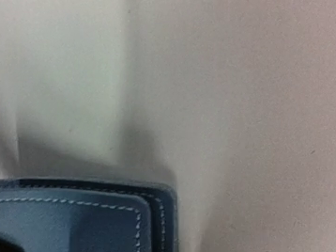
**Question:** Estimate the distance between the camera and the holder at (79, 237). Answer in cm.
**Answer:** 9.5

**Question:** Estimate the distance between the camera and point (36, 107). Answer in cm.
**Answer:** 12.0

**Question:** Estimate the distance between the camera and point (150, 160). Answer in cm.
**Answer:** 10.0

